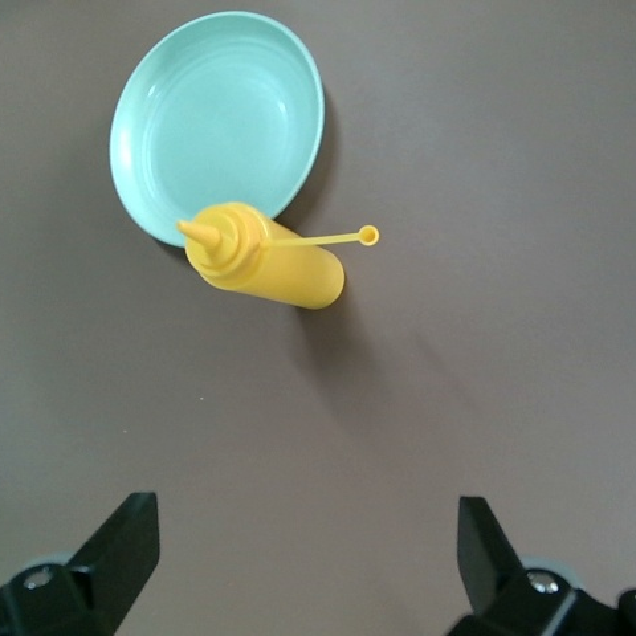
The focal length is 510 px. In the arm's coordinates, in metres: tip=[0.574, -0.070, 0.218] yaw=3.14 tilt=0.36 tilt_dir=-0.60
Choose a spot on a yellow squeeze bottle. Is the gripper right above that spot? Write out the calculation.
Yellow squeeze bottle: at (239, 248)
Spot straight below the gripper: (420, 426)
Offset right in the picture ≈ -0.065 m
Offset up in the picture ≈ 0.105 m
Picture right, in the arm's axes = (cos(yaw), sin(yaw)) = (cos(3.14), sin(3.14)) = (-1.000, 0.002)
Picture up, in the arm's axes = (-sin(yaw), cos(yaw)) = (-0.002, -1.000)
Move = offset right · picture right + offset up · picture up = -0.065 · (-1.000, 0.002) + 0.105 · (-0.002, -1.000) = (0.065, -0.105) m
Goal = tip + move = (0.574, -0.070) + (0.065, -0.105) = (0.639, -0.175) m
Distance to move = √(0.065² + (-0.105)²) = 0.123 m
Lined up (within 0.02 m)? 0.123 ≥ 0.02, so no
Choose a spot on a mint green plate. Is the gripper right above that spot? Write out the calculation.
Mint green plate: at (220, 109)
Spot straight below the gripper: (420, 426)
Offset right in the picture ≈ -0.164 m
Offset up in the picture ≈ 0.267 m
Picture right, in the arm's axes = (cos(yaw), sin(yaw)) = (cos(3.14), sin(3.14)) = (-1.000, 0.002)
Picture up, in the arm's axes = (-sin(yaw), cos(yaw)) = (-0.002, -1.000)
Move = offset right · picture right + offset up · picture up = -0.164 · (-1.000, 0.002) + 0.267 · (-0.002, -1.000) = (0.163, -0.267) m
Goal = tip + move = (0.574, -0.070) + (0.163, -0.267) = (0.737, -0.337) m
Distance to move = √(0.163² + (-0.267)²) = 0.313 m
Lined up (within 0.02 m)? 0.313 ≥ 0.02, so no
